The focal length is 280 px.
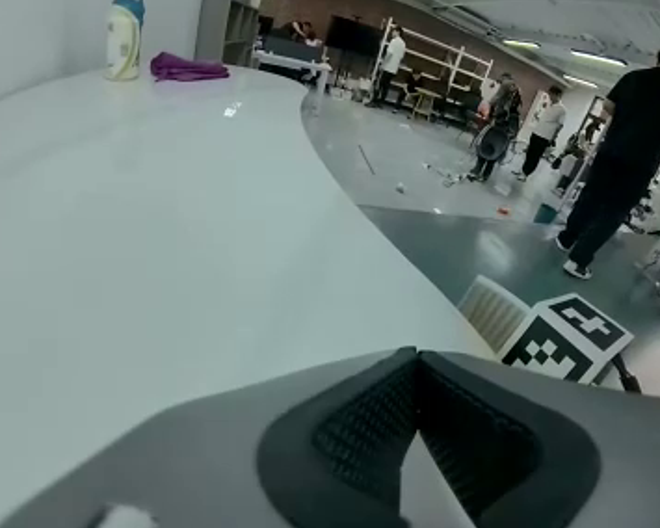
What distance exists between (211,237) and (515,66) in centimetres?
640.9

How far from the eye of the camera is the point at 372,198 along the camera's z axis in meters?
2.41

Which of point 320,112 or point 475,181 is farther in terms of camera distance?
point 320,112

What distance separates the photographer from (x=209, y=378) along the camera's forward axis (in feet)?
0.44

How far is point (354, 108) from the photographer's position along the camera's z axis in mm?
4835

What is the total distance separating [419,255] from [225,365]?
4.989 feet

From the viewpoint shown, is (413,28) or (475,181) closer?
(475,181)

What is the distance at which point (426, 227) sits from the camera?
1789mm

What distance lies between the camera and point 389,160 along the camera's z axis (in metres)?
3.12

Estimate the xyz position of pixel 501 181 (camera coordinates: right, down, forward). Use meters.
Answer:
(2.380, -1.136, 3.320)

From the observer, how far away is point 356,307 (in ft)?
0.58

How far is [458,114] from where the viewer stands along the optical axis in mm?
4674

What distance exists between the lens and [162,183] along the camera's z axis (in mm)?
237

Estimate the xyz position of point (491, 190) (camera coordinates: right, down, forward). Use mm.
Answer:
(2007, -896, 3025)

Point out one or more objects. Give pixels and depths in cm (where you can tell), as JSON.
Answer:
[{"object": "purple cloth", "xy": [188, 66], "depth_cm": 50.5}, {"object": "white curved worktop", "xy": [99, 244]}, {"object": "bottle", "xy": [121, 25]}]

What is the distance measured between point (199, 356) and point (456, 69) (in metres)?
5.92

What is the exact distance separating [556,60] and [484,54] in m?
1.48

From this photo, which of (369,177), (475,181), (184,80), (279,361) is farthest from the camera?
(475,181)
